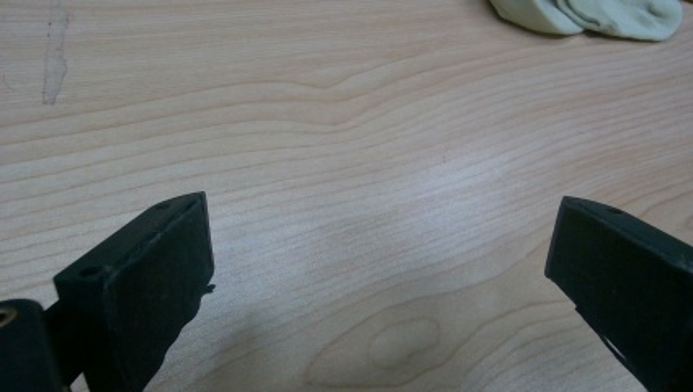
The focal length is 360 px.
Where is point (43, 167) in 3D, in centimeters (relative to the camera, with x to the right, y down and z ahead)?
(-11.8, -1.1, 13.7)

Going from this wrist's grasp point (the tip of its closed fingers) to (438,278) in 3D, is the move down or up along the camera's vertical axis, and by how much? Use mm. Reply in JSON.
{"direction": "down", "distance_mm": 22}

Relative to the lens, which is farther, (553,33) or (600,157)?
(553,33)

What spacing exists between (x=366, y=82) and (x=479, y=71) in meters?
0.07

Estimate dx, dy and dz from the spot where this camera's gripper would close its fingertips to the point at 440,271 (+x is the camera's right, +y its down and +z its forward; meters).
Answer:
(0.024, 0.020, 0.014)

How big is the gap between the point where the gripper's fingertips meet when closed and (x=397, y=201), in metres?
0.03

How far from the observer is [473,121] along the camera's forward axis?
172 millimetres

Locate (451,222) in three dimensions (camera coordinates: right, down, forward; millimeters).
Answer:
(41, 10, 139)

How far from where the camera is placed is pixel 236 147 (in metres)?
0.15

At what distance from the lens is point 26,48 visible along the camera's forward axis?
176mm

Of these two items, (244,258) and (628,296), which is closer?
(628,296)

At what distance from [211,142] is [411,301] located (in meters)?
0.10

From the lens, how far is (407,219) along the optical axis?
13.8 centimetres

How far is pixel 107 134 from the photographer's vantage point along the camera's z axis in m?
0.15

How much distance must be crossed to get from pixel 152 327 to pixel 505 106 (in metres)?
0.18

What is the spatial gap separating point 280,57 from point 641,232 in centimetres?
17.1

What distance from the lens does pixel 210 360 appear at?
10.5cm

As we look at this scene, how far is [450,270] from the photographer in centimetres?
12.8

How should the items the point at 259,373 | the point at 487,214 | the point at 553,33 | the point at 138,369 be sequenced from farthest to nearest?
1. the point at 553,33
2. the point at 487,214
3. the point at 259,373
4. the point at 138,369

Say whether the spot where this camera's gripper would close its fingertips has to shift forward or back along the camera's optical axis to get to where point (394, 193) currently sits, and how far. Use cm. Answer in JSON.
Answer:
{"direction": "forward", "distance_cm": 3.1}

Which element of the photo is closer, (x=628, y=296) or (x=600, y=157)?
(x=628, y=296)

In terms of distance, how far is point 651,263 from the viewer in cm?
6.6

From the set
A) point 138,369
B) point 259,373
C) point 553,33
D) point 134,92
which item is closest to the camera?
point 138,369

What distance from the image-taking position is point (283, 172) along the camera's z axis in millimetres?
146

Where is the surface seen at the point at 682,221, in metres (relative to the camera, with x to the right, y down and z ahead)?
(0.142, 0.011, 0.149)

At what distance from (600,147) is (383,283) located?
0.13m
